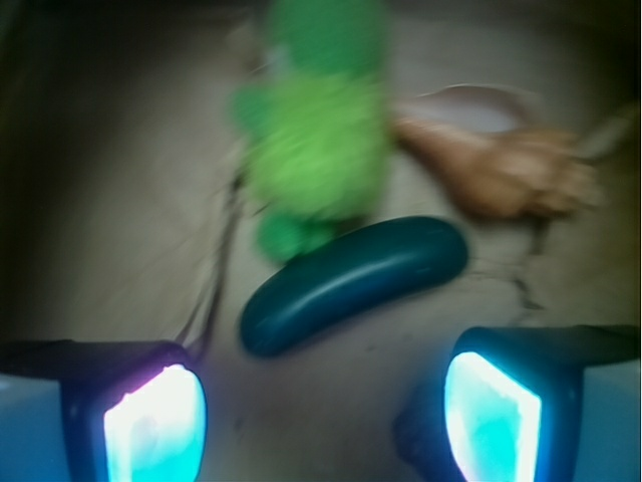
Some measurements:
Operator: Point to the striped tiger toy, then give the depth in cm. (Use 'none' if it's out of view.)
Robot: none
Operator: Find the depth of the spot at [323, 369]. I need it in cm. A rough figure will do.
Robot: Estimated at 11 cm.
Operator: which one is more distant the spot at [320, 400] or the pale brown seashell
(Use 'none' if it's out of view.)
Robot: The spot at [320, 400] is the farther one.
